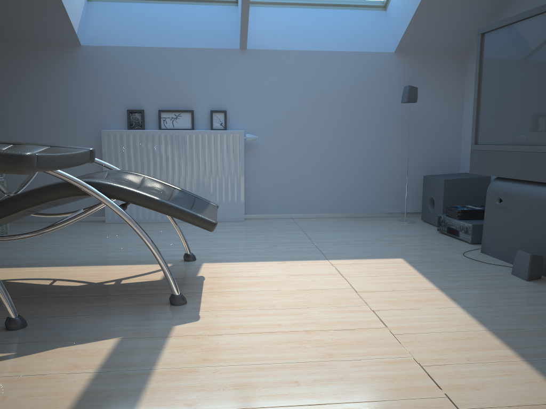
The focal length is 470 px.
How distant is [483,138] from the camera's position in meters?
3.09

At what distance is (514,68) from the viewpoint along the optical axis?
2794 mm

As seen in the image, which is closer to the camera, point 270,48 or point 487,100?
point 487,100

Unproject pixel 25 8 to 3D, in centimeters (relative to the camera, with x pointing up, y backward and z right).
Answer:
(148, -355, -186)

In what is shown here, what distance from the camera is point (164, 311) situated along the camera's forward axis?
200cm

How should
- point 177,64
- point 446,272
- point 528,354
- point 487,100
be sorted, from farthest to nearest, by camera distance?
point 177,64
point 487,100
point 446,272
point 528,354

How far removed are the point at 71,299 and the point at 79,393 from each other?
883 mm

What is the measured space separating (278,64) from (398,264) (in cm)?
223

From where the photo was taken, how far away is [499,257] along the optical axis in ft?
9.43

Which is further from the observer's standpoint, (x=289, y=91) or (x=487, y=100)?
(x=289, y=91)

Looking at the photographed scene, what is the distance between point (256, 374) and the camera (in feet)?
4.82

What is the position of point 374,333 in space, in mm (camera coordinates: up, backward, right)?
(-485, -1781, 381)

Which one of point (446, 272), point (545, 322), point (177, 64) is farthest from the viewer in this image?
point (177, 64)

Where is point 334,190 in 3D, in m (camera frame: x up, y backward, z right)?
(0.13, -4.37, 0.56)

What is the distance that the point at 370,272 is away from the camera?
259 centimetres

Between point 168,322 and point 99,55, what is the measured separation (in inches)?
116

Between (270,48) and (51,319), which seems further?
(270,48)

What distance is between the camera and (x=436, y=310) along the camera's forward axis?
6.61 feet

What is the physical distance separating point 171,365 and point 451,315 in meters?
1.15

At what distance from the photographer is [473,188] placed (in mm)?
3835

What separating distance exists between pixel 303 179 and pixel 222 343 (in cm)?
277

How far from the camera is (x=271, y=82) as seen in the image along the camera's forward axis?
13.7 ft

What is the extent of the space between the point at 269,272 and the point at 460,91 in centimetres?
288
